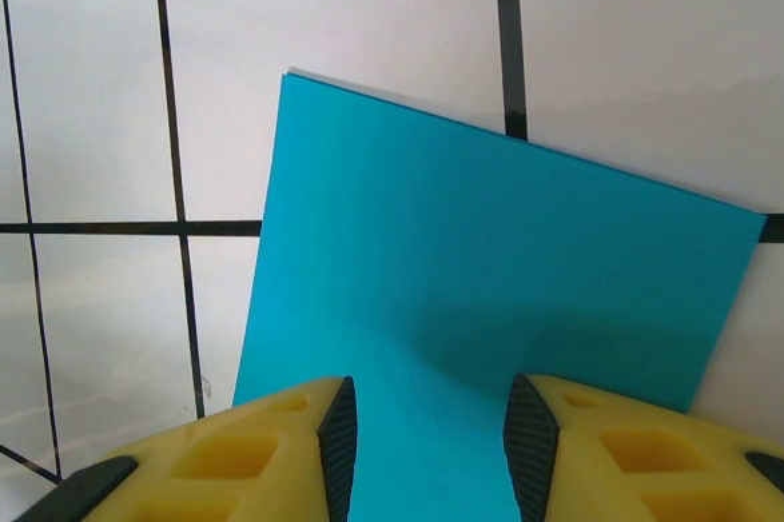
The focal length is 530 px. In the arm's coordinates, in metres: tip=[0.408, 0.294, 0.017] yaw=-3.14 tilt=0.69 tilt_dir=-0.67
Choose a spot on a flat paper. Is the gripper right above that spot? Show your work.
Flat paper: at (494, 270)
Spot straight below the gripper: (457, 389)
Error right in the image ≈ 0.008 m
Error up in the image ≈ 0.023 m
Image right, in the arm's axes = (cos(yaw), sin(yaw)) = (cos(-3.14), sin(-3.14)) = (-1.000, -0.002)
Image up, in the arm's axes = (-sin(yaw), cos(yaw)) = (0.002, -1.000)
Move = error right × image right + error up × image up = 0.008 × (-1.000, -0.002) + 0.023 × (0.002, -1.000) = (-0.008, -0.023) m
New position = tip + move = (0.408, 0.294) + (-0.008, -0.023) = (0.400, 0.271) m
Length of the move = √((-0.008)² + (-0.023)²) = 0.024 m
Lined up (within 0.02 m)? 0.024 ≥ 0.02, so no
